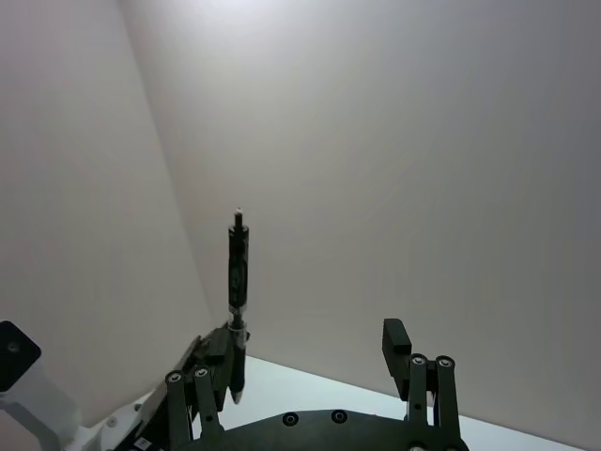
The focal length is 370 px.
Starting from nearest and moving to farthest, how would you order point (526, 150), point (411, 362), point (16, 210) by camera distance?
1. point (411, 362)
2. point (526, 150)
3. point (16, 210)

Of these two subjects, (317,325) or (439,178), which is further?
(317,325)

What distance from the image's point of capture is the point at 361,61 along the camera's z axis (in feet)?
1.73

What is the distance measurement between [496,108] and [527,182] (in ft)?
0.37

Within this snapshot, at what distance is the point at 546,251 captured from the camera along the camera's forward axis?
1.683 feet

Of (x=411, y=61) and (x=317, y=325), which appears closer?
(x=411, y=61)

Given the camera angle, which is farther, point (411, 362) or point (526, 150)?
point (526, 150)

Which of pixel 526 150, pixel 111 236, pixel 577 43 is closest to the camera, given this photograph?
pixel 577 43

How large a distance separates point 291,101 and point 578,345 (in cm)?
56.4

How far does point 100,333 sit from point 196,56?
590 millimetres

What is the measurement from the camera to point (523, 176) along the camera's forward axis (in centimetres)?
49.5

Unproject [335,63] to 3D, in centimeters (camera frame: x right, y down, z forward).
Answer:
(5.0, -24.2, 54.9)

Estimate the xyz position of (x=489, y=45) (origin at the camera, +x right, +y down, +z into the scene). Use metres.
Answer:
(0.221, -0.213, 0.431)

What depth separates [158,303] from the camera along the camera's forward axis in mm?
872

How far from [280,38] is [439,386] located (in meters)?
0.58

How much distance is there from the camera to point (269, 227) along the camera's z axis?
0.77 m

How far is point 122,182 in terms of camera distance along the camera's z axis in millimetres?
786

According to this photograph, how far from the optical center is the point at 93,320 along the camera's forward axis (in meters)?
0.75

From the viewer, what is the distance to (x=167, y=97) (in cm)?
78.0

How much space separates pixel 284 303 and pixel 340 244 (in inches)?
9.07

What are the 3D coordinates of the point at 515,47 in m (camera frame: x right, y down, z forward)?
(0.244, -0.204, 0.418)

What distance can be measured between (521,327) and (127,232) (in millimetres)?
767

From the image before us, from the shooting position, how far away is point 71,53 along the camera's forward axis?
69.0cm
